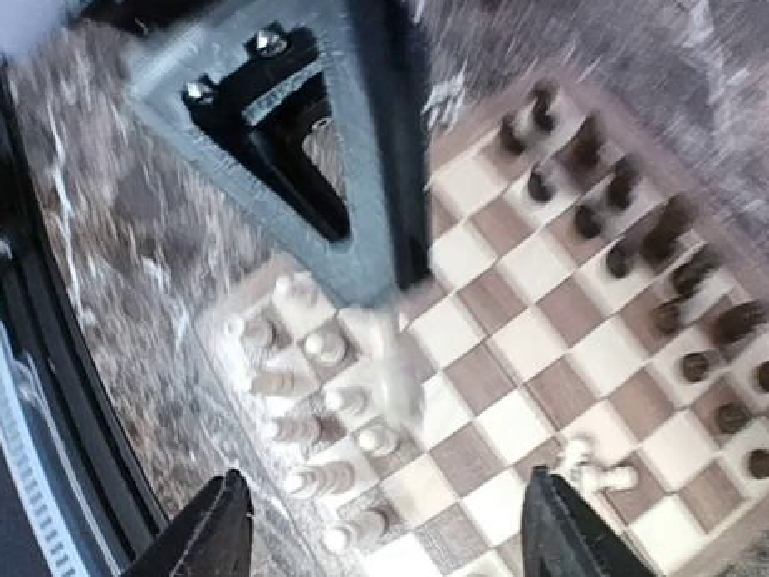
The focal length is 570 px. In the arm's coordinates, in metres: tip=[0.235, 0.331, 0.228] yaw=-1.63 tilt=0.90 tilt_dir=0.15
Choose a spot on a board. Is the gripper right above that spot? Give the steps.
Board: pixel (535, 348)
Spot straight below the gripper: (484, 472)
Error right in the picture ≈ 0.028 m
Error up in the picture ≈ 0.062 m
Picture right, in the arm's axes = (cos(yaw), sin(yaw)) = (cos(-1.63), sin(-1.63)) = (-0.059, -0.998)
Picture up, in the arm's axes = (-sin(yaw), cos(yaw)) = (0.998, -0.059)
Move = error right × picture right + error up × picture up = 0.028 × (-0.059, -0.998) + 0.062 × (0.998, -0.059) = (0.060, -0.032) m
Target = tip + move = (0.235, 0.331) + (0.060, -0.032) = (0.295, 0.299) m
Distance to move = √(0.060² + (-0.032)²) = 0.068 m
Lined up (within 0.02 m)? 0.068 ≥ 0.02, so no
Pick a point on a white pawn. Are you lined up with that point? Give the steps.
White pawn: pixel (376, 439)
Spot straight below the gripper: (484, 472)
Error right in the picture ≈ -0.056 m
Error up in the picture ≈ 0.019 m
Picture right, in the arm's axes = (cos(yaw), sin(yaw)) = (cos(-1.63), sin(-1.63)) = (-0.059, -0.998)
Picture up, in the arm's axes = (-sin(yaw), cos(yaw)) = (0.998, -0.059)
Move = error right × picture right + error up × picture up = -0.056 × (-0.059, -0.998) + 0.019 × (0.998, -0.059) = (0.022, 0.055) m
Target = tip + move = (0.235, 0.331) + (0.022, 0.055) = (0.257, 0.386) m
Distance to move = √(0.022² + 0.055²) = 0.059 m
Lined up (within 0.02 m)? 0.059 ≥ 0.02, so no
